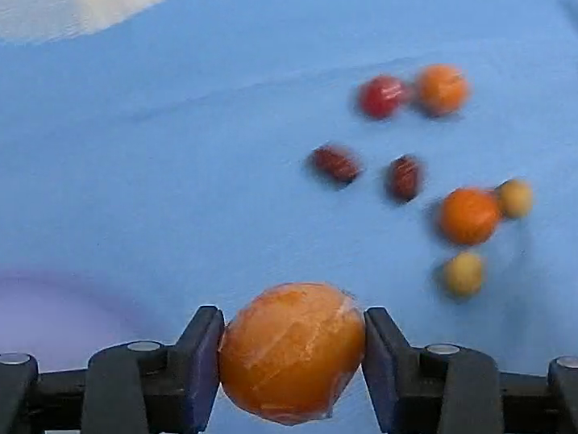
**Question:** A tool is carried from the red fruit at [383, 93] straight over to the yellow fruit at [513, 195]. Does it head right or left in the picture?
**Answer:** Right.

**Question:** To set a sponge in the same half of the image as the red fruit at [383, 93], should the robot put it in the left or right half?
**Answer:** Right.

